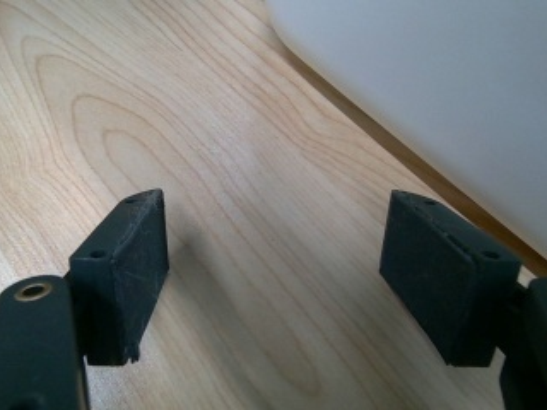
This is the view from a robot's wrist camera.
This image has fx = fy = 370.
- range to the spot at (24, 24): 14.9 cm
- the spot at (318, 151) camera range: 12.7 cm
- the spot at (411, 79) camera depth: 10.2 cm
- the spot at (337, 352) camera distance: 9.6 cm
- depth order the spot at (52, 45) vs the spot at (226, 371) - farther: The spot at (52, 45)
